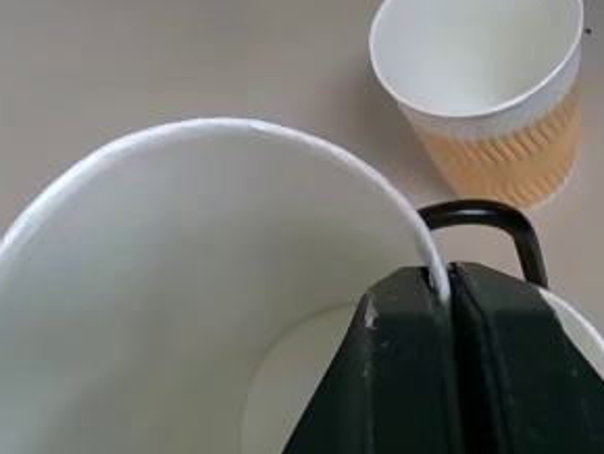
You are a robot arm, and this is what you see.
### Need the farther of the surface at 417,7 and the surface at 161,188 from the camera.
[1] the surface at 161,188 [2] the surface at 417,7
2

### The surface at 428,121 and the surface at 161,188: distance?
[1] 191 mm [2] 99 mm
1

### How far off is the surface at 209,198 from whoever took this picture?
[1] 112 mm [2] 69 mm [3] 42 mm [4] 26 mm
1

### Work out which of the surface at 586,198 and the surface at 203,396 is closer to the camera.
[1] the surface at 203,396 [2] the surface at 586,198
1

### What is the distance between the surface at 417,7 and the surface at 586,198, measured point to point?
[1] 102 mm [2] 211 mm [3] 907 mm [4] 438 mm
1

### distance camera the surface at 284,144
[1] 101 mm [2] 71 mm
1

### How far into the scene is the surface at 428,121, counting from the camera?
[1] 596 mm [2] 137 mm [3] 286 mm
3

